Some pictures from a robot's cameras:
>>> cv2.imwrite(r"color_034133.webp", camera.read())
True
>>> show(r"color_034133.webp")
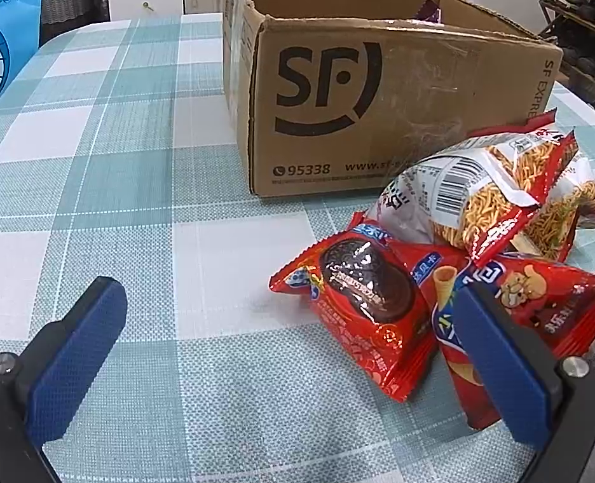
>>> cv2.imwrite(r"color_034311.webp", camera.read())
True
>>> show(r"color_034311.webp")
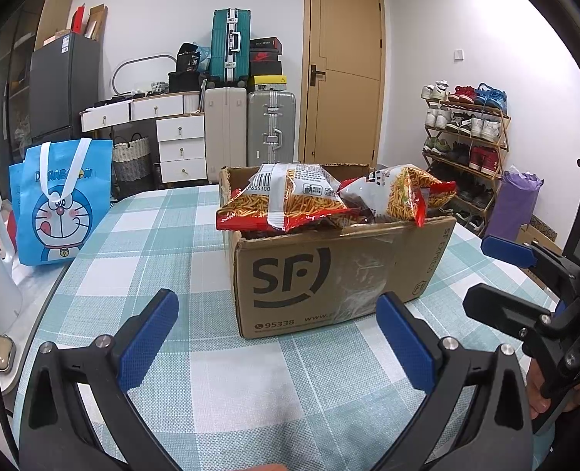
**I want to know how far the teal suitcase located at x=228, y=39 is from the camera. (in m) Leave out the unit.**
1.233

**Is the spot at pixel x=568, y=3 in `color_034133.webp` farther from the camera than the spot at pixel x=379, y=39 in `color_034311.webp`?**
nope

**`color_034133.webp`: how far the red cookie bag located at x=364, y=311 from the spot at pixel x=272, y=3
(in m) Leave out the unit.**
0.264

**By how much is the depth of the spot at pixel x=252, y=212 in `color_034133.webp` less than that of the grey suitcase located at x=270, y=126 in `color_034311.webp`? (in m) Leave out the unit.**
1.381

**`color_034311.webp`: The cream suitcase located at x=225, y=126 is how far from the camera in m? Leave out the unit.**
1.549

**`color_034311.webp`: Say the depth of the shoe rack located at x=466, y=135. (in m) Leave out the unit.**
1.178

